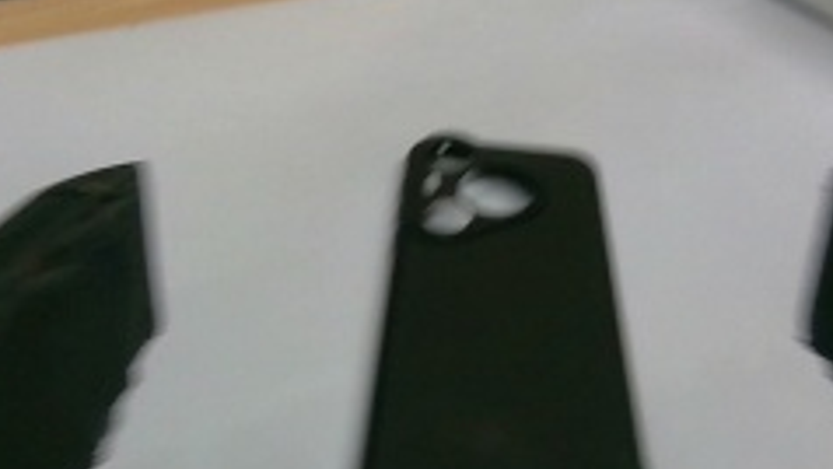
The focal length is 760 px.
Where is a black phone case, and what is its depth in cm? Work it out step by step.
Position in the image: (502, 341)
Edge pixels: (386, 328), (625, 358)
Size in the image = √((625 - 386)² + (358 - 328)²) = 241 px
Physical size ≈ 7.4 cm
Distance from the camera = focal length · physical size / size in the image = 760 · 7.4 / 241 = 23.3 cm
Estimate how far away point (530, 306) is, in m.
0.247
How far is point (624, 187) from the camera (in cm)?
31.3
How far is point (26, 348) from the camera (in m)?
0.065
